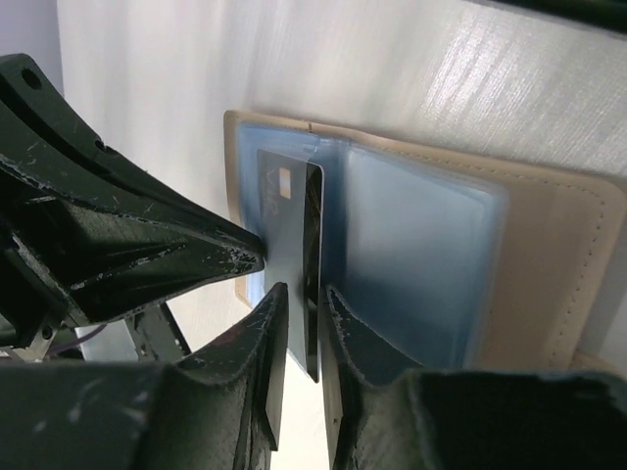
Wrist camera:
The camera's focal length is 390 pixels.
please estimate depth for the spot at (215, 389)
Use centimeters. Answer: Roughly 4.2 centimeters.
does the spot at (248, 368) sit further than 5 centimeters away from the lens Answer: yes
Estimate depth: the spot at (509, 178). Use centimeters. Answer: Estimated at 9.4 centimeters.
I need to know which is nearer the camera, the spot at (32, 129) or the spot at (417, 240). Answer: The spot at (417, 240), it seems.
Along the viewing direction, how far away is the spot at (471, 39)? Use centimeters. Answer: That's 9.7 centimeters.
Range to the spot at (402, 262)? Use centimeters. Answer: Looks like 11.7 centimeters.
